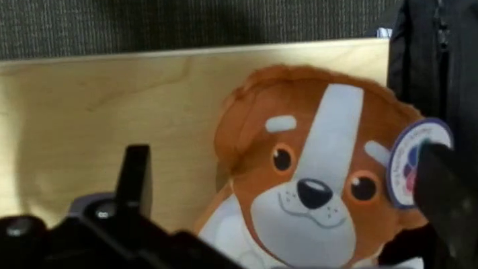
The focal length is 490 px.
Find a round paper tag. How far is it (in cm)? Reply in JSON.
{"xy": [426, 131], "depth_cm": 18.8}
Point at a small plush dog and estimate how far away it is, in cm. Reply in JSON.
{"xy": [301, 212], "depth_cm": 19.8}
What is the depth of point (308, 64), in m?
0.251
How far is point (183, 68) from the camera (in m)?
0.252
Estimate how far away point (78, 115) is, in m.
0.257
